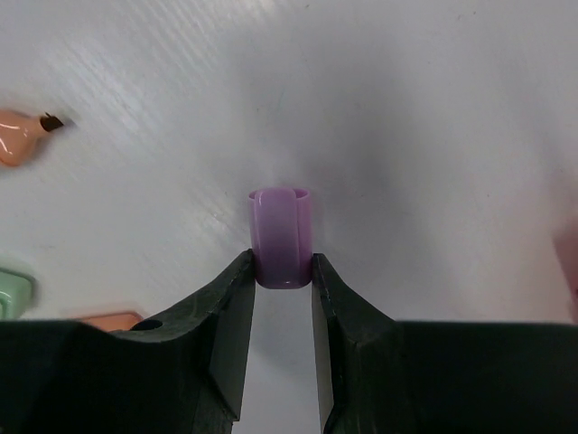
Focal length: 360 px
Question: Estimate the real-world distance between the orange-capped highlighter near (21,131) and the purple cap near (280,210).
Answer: 10.1 centimeters.

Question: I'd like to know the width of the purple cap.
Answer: 2.4 centimeters.

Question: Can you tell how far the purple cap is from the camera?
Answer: 13.2 centimeters.

